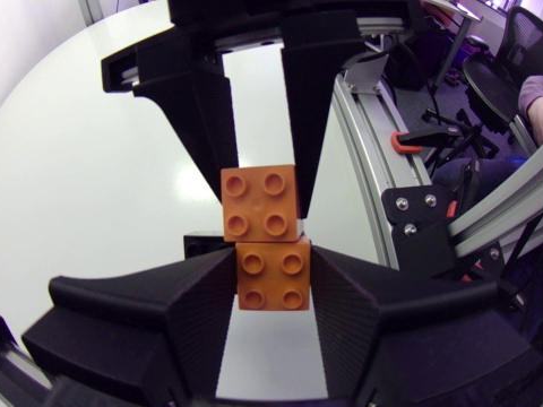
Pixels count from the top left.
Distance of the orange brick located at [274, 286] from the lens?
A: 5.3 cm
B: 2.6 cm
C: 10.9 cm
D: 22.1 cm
C: 10.9 cm
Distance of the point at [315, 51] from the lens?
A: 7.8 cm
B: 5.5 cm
A: 7.8 cm
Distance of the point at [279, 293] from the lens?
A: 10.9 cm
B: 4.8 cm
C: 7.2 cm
A: 10.9 cm
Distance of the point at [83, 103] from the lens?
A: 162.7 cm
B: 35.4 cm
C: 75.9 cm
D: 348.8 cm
B: 35.4 cm
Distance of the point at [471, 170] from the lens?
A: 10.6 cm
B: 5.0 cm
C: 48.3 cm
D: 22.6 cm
D: 22.6 cm
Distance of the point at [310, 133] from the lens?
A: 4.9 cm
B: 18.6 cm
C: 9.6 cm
C: 9.6 cm
